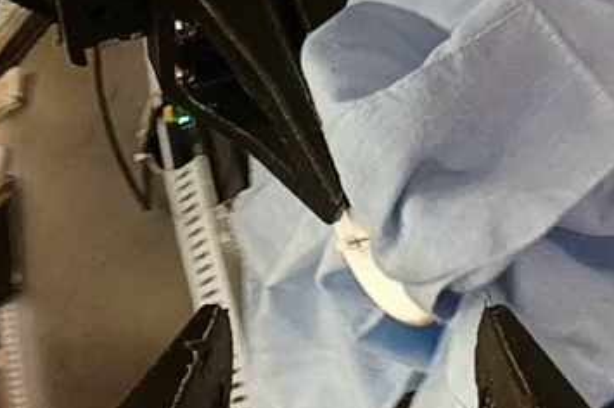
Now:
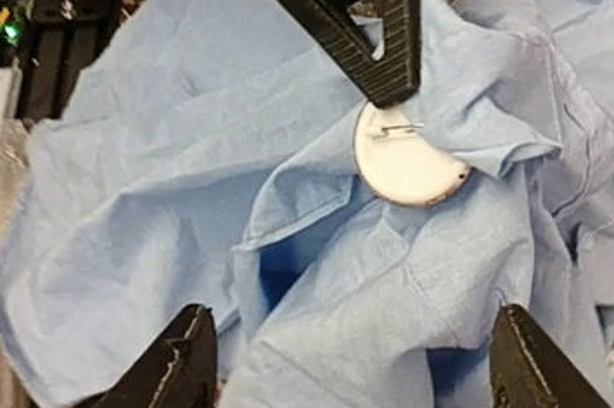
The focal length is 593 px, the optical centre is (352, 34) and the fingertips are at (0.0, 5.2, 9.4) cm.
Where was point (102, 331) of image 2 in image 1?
[323, 397]
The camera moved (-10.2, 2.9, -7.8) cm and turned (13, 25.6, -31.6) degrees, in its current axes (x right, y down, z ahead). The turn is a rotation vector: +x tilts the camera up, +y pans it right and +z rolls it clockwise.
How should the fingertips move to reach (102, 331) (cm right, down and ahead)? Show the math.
Match in image 1: (323, 397)
Lens distortion: significant, but it mostly cancels in the depth
Without the rotation = (323, 397) rotated by (-13, -25.6, 31.6) degrees = (-345, 543)
Parallax in x = -345 - 102 = -447 px
Pixels from centre = -345 - 352 = -697 px
Depth = (focal length * move right - pixels from centre * move ahead) / parallax = (593 * (-10.2) - (-697) * (-7.8)) / (-447) = (-6048.6 - 5436.6) / (-447) = -11485.2 / (-447) = 25.7 cm
Right of the camera: about -12.7 cm
Down from the camera: about 15.1 cm
Offset = (right, down, depth) - fingertips = (-12.7, 15.1, 25.7) - (0.0, 5.2, 9.4) = (-12.7, 9.9, 16.3) cm
Between the fingers? no
